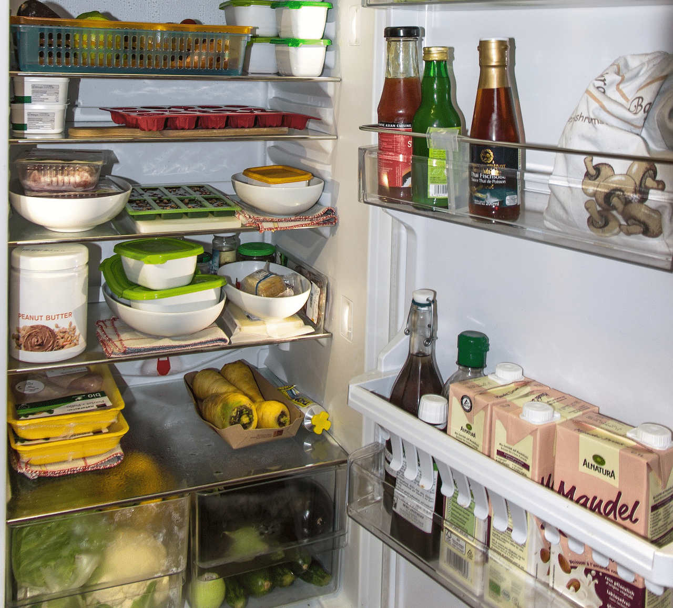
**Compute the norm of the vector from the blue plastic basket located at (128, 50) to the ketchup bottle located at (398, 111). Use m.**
0.40 m.

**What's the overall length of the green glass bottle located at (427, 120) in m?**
0.18 m.

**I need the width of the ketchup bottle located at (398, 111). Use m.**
0.04 m.

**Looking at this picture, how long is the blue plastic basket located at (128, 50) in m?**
0.31 m.

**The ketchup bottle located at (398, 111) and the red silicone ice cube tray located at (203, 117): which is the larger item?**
The red silicone ice cube tray.

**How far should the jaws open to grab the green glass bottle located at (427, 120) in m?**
0.06 m.

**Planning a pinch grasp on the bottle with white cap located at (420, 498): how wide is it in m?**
0.06 m.

